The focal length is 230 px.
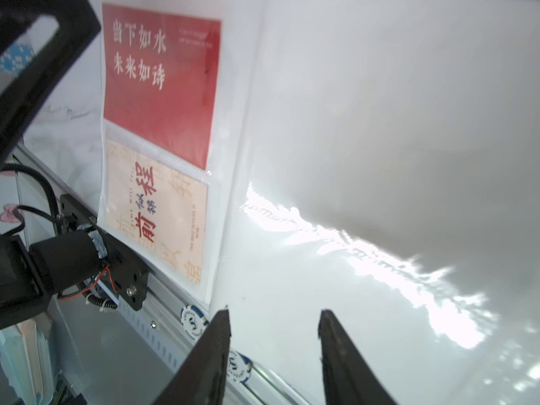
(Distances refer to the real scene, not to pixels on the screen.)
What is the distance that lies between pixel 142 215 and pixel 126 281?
0.359 feet

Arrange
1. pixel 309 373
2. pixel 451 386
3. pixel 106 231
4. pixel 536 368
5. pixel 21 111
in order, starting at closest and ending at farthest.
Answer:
pixel 21 111, pixel 536 368, pixel 451 386, pixel 309 373, pixel 106 231

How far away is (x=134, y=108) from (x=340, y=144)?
0.18m

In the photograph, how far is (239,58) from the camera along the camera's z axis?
0.14 meters

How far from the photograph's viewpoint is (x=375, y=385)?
0.201 feet

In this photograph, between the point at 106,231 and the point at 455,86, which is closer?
the point at 455,86

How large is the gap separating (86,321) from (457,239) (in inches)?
21.66

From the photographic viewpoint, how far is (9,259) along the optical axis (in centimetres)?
23.3

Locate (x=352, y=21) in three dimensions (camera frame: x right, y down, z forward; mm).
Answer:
(40, -81, 109)

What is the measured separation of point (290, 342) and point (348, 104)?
0.17 metres

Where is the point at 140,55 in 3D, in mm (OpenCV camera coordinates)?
(-103, -109, 182)

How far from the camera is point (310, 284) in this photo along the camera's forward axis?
6.33 inches

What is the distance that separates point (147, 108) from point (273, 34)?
124 mm

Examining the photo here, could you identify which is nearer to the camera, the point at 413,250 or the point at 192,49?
the point at 413,250

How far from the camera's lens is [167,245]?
22.7cm

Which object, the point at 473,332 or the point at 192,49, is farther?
the point at 192,49

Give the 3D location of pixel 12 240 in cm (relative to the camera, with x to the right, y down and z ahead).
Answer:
(-26.9, 3.7, 24.7)

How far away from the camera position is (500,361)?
0.12m

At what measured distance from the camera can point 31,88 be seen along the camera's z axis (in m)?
0.09

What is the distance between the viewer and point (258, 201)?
160 mm

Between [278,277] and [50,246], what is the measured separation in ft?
0.90

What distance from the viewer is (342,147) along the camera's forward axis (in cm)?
12.6

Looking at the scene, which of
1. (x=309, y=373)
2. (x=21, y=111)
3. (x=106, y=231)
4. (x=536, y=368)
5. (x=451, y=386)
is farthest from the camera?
(x=106, y=231)
